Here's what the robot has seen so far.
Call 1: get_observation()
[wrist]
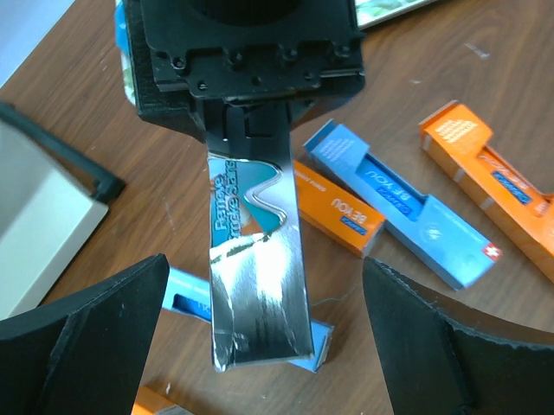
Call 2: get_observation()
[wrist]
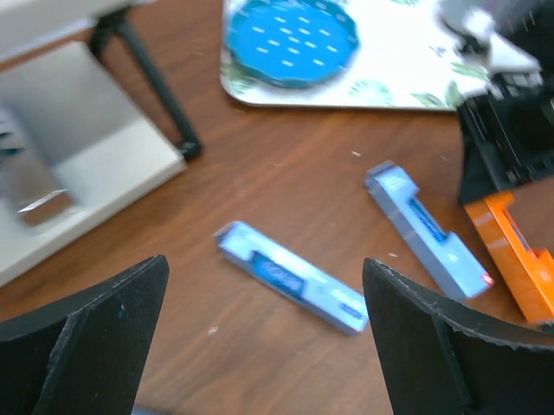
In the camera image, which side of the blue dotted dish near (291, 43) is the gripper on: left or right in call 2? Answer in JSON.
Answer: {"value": "left"}
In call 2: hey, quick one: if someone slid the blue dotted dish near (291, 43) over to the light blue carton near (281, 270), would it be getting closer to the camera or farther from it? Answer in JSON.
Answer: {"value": "closer"}
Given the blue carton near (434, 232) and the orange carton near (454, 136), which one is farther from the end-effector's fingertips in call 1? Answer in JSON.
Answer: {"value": "orange carton"}
